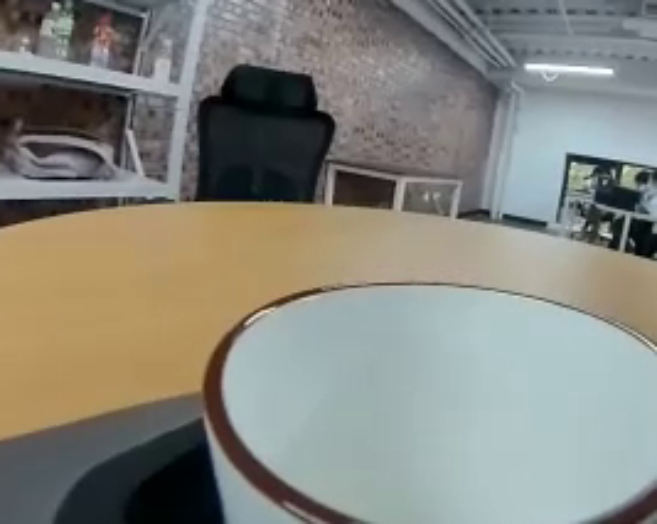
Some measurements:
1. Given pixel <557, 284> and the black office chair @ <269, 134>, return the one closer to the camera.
Pixel <557, 284> is closer.
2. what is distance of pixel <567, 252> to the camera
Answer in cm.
Around 54.7cm.
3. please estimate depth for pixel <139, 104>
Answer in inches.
Estimated at 72.9in.
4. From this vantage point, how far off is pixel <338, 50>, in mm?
I'd say 2714mm.
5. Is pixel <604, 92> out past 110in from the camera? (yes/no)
Yes.
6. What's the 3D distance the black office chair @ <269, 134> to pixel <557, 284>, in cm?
Around 113.4cm.
